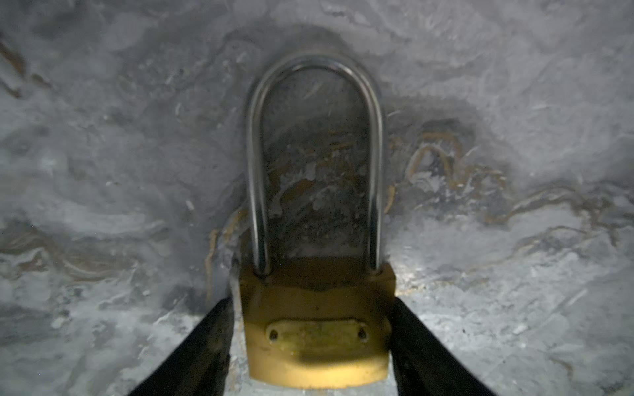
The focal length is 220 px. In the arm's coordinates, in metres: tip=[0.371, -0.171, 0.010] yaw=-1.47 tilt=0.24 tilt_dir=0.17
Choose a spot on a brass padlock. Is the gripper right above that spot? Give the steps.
Brass padlock: at (319, 356)
Going straight down, the gripper lands at: (309, 313)
Gap right in the picture ≈ 0.003 m
Gap up in the picture ≈ -0.005 m
Picture right, in the arm's axes = (cos(yaw), sin(yaw)) = (cos(-1.47), sin(-1.47)) = (0.101, -0.995)
Picture up, in the arm's axes = (-sin(yaw), cos(yaw)) = (0.995, 0.101)
Move = gap right × picture right + gap up × picture up = 0.003 × (0.101, -0.995) + (-0.005) × (0.995, 0.101) = (-0.005, -0.003) m
Goal = tip + move = (0.371, -0.171) + (-0.005, -0.003) = (0.366, -0.174) m
Distance to move = √((-0.005)² + (-0.003)²) = 0.006 m
Lined up (within 0.02 m)? 0.006 < 0.02, so yes
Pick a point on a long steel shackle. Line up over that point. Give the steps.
Long steel shackle: at (253, 154)
Going straight down, the gripper lands at: (309, 313)
Gap right in the picture ≈ -0.020 m
Gap up in the picture ≈ 0.062 m
Picture right, in the arm's axes = (cos(yaw), sin(yaw)) = (cos(-1.47), sin(-1.47)) = (0.101, -0.995)
Picture up, in the arm's axes = (-sin(yaw), cos(yaw)) = (0.995, 0.101)
Move = gap right × picture right + gap up × picture up = -0.020 × (0.101, -0.995) + 0.062 × (0.995, 0.101) = (0.060, 0.026) m
Goal = tip + move = (0.371, -0.171) + (0.060, 0.026) = (0.431, -0.145) m
Distance to move = √(0.060² + 0.026²) = 0.065 m
Lined up before moving (within 0.02 m)? 0.065 ≥ 0.02, so no
